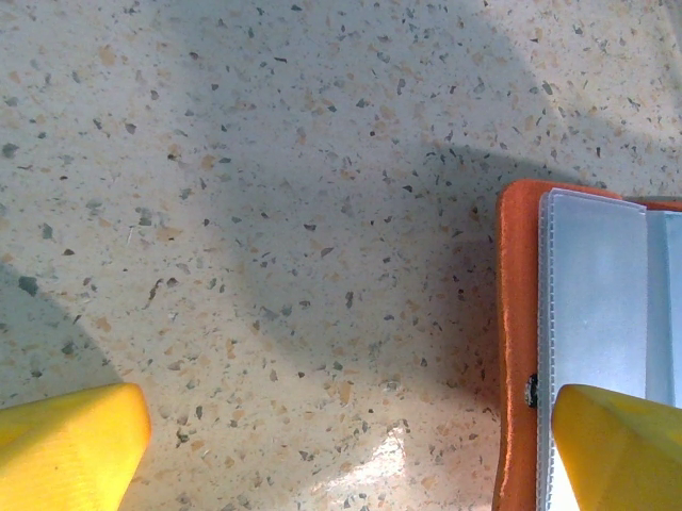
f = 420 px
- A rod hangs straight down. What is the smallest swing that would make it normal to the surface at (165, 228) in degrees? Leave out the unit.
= 0
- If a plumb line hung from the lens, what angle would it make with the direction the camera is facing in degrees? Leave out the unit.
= 19
